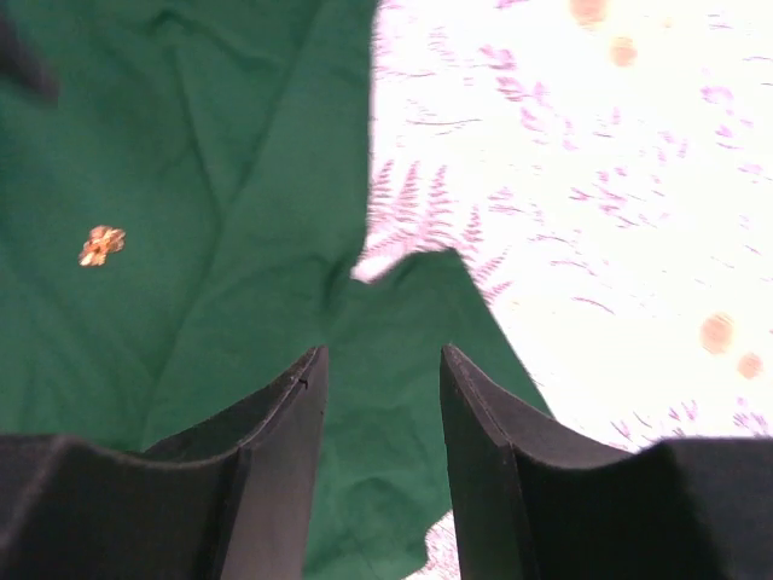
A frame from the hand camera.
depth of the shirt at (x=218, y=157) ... 305 mm
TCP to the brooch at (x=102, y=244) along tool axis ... 146 mm
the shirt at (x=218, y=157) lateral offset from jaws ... 108 mm left
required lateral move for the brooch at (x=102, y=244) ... Left
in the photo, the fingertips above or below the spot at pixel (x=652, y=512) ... Above
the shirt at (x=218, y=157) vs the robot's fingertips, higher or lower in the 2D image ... Higher
